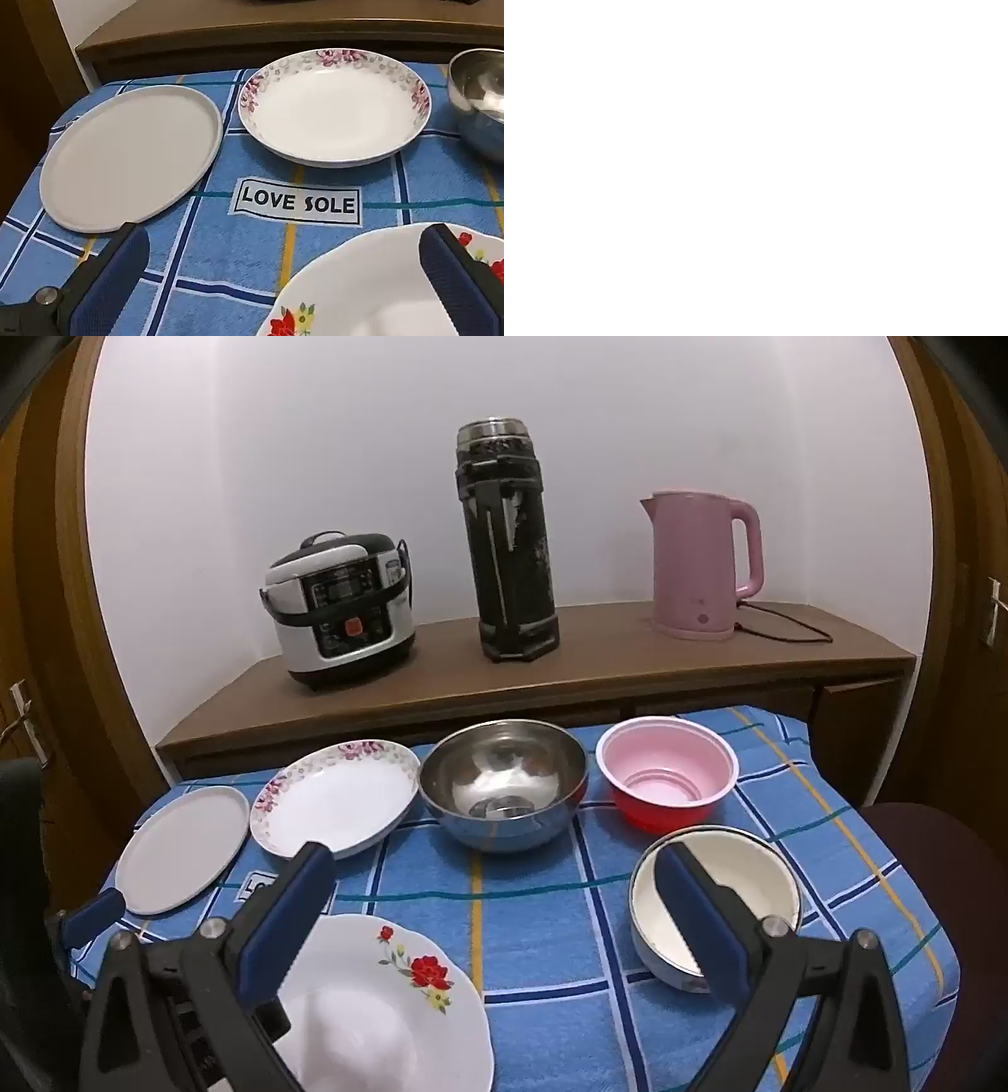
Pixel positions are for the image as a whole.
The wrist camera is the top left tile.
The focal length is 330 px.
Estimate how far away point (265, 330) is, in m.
0.141
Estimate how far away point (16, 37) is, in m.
0.344
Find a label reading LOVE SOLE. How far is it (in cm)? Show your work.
Pixel: (297, 202)
Endpoints: (232, 196), (362, 207)
Apparent size = sqrt((362 - 232)^2 + (207 - 196)^2) = 130 px
Actual size ≈ 9.6 cm
Depth = focal length * actual size / apparent size = 330 * 9.6 / 130 = 24.4 cm
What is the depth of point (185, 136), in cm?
30.7
